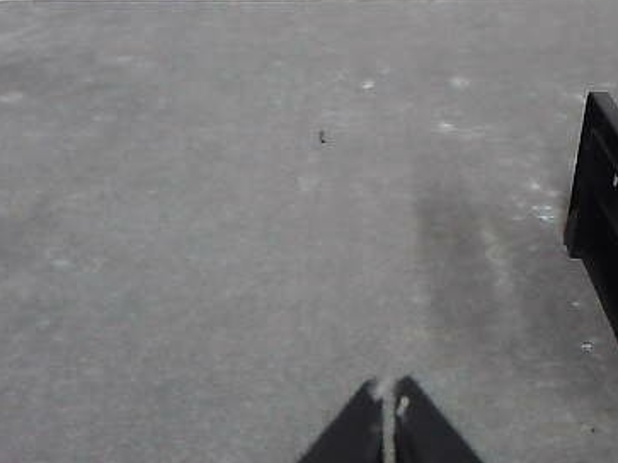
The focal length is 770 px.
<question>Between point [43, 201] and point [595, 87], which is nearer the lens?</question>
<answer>Point [43, 201]</answer>
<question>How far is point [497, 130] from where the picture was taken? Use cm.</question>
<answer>46.2 cm</answer>
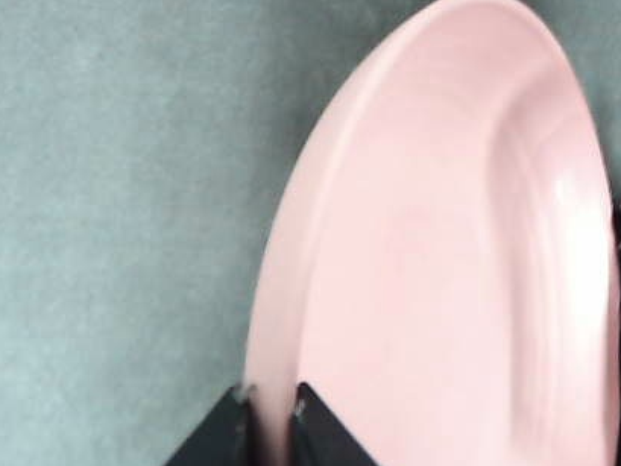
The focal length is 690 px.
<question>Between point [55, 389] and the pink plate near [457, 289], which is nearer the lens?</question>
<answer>The pink plate near [457, 289]</answer>
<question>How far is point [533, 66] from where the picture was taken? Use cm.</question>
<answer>22.7 cm</answer>
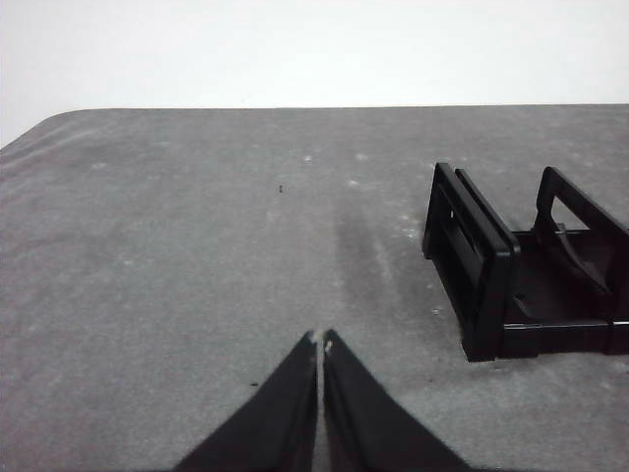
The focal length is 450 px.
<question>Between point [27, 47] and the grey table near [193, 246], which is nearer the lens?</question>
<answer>The grey table near [193, 246]</answer>
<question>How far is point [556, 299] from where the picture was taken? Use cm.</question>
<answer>30.9 cm</answer>
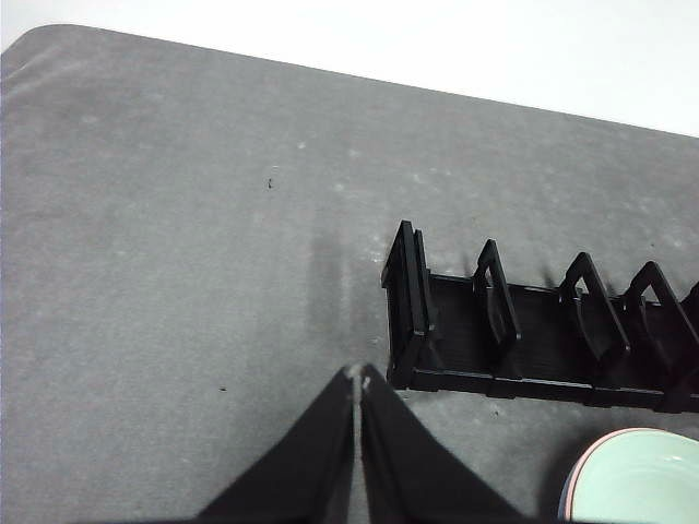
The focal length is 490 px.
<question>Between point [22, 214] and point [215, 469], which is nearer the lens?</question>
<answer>Point [215, 469]</answer>
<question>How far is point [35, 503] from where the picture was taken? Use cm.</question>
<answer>29.9 cm</answer>
